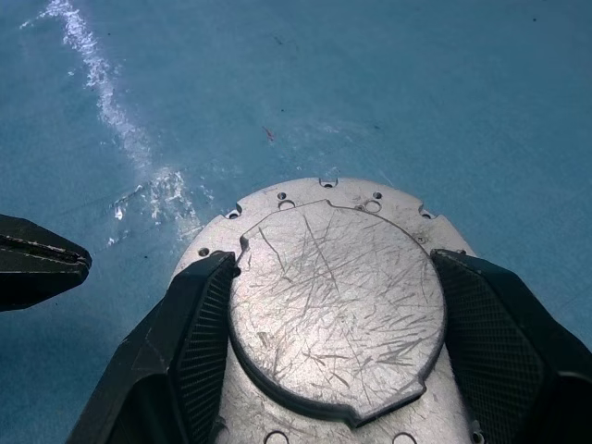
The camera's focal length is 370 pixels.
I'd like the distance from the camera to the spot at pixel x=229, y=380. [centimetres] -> approximately 8.5 centimetres
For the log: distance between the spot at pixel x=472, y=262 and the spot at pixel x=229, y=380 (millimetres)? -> approximately 65 millimetres
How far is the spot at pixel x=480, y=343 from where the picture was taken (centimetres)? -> approximately 7.7 centimetres
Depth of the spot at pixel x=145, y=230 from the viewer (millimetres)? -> approximately 162 millimetres
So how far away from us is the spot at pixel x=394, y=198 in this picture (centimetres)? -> approximately 11.8 centimetres
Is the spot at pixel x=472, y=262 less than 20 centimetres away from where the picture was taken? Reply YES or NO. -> YES
